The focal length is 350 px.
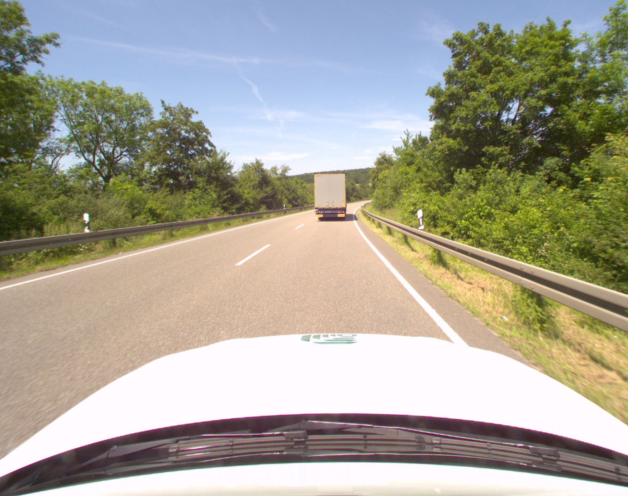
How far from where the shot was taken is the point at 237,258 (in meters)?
10.1

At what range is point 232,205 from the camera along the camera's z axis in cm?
3339

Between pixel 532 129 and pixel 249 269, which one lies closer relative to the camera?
pixel 249 269

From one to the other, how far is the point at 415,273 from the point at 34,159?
1334 inches

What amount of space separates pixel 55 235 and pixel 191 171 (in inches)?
865

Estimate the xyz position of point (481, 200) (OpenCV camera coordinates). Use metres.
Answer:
(6.52, -1.85, 13.22)

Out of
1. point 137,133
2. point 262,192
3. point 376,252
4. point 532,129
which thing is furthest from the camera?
point 262,192

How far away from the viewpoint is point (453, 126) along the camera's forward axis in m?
15.6

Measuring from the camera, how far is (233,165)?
108 feet

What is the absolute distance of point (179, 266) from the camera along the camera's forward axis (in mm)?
8757

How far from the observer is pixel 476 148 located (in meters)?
18.4

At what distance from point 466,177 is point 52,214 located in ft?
55.9

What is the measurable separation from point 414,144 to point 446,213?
2465 centimetres

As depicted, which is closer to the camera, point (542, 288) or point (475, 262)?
point (542, 288)

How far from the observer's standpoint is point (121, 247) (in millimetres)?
12051

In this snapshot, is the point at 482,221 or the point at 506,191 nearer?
the point at 482,221

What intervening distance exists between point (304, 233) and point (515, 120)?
12.6 m

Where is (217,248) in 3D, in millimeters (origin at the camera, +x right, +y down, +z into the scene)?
(-3341, -29, 12294)

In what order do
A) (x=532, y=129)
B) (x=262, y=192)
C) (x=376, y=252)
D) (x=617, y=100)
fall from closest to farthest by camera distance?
1. (x=376, y=252)
2. (x=617, y=100)
3. (x=532, y=129)
4. (x=262, y=192)

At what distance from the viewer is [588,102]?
43.5ft

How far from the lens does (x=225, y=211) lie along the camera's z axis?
107ft

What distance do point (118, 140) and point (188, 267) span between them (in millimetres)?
32692

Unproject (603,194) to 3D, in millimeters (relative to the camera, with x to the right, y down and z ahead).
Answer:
(5620, -1028, 6504)
